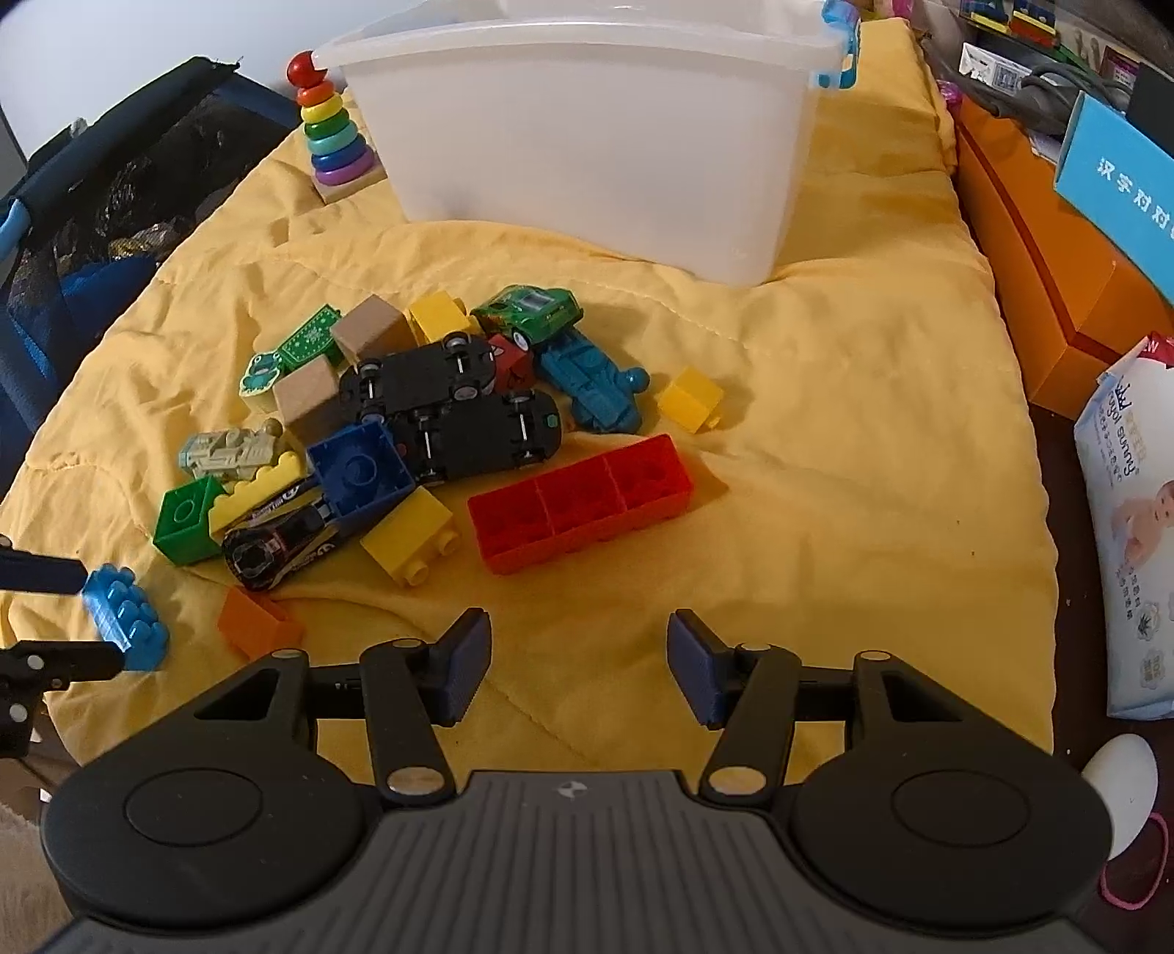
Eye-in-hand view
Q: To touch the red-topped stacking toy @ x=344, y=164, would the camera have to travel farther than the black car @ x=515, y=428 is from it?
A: yes
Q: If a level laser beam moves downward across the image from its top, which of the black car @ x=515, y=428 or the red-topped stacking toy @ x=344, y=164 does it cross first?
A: the red-topped stacking toy
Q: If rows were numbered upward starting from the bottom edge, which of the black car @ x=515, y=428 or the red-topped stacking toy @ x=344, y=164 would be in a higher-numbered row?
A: the red-topped stacking toy
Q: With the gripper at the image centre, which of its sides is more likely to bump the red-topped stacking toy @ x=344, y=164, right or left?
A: left
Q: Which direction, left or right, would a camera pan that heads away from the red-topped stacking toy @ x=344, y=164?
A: right
